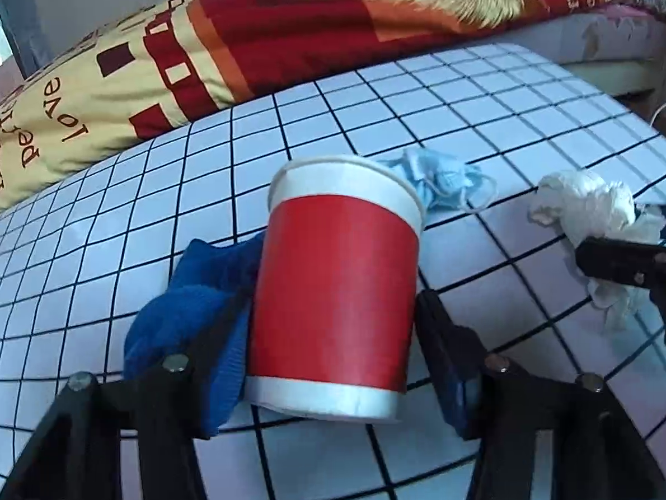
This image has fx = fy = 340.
How wide is the red paper cup, for grasping purposes?
=> 5.0 cm.
Which is farther out, the blue cloth at [209, 273] or the red paper cup?
=> The blue cloth.
